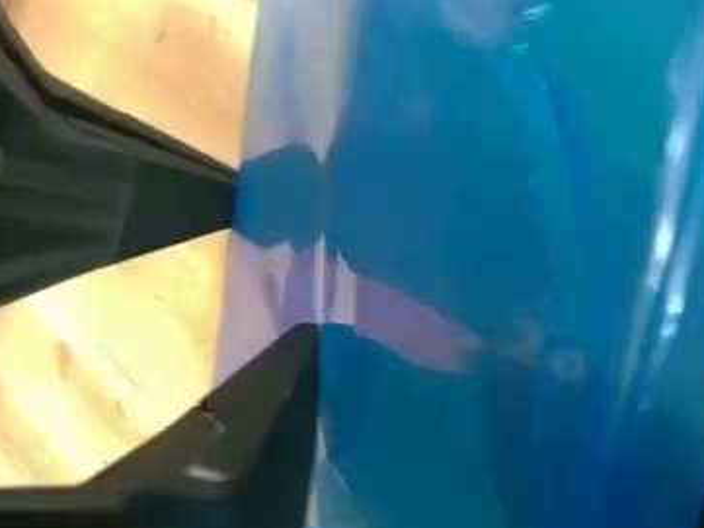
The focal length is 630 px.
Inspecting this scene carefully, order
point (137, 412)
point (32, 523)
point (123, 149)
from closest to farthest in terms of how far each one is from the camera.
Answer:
point (32, 523), point (123, 149), point (137, 412)

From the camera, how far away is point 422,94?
0.314 ft

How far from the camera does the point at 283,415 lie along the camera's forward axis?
0.073m

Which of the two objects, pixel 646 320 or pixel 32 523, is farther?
pixel 646 320

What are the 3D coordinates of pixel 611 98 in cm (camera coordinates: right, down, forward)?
(2.9, -1.8, 7.0)

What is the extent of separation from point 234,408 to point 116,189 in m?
0.089

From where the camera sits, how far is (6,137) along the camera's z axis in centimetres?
12.7

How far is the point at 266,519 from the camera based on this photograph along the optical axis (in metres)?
0.066

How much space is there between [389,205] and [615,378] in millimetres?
47

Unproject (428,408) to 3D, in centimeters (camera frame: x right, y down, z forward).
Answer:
(1.1, 2.1, 9.2)

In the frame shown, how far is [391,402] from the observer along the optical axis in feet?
0.320

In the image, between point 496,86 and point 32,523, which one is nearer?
point 32,523

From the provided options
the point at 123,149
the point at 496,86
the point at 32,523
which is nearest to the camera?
the point at 32,523

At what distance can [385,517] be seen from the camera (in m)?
0.100

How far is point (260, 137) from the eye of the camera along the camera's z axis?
0.535ft

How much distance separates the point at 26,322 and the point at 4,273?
0.139 meters

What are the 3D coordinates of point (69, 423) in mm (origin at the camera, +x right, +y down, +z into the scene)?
(-110, 62, 248)

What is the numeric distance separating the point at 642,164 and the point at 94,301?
0.677ft

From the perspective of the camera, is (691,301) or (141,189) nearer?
(691,301)

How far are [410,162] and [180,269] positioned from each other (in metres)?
0.120

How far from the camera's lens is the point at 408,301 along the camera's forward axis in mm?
97

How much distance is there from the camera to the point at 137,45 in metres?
0.203

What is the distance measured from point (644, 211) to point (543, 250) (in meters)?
0.014
